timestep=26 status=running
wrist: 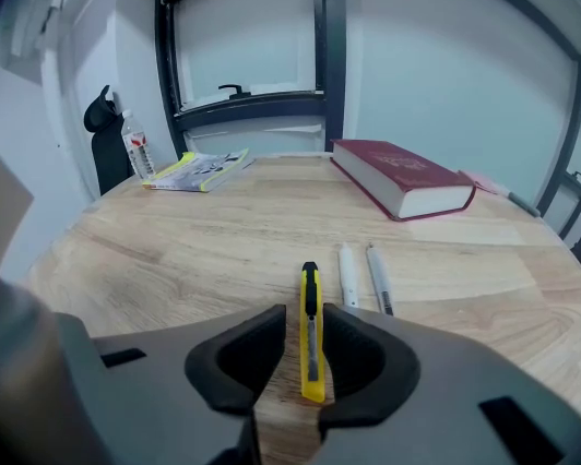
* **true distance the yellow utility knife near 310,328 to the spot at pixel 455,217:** 27.1 cm
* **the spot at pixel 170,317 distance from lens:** 12.2 cm
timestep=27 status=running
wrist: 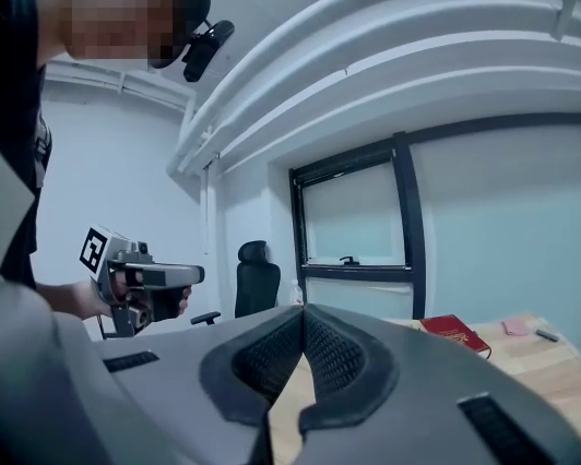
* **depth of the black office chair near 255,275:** 124.3 cm
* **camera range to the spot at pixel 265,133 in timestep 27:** 115.9 cm
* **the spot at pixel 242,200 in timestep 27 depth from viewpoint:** 148.9 cm
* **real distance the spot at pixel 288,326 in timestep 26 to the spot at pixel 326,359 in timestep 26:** 3.7 cm
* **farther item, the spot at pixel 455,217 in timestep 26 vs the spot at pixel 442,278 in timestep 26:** The spot at pixel 455,217 in timestep 26
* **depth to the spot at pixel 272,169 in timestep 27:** 129.5 cm
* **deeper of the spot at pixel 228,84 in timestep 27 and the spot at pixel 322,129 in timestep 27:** The spot at pixel 322,129 in timestep 27
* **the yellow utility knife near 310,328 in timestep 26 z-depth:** 11.3 cm
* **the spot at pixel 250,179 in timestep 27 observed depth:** 139.9 cm
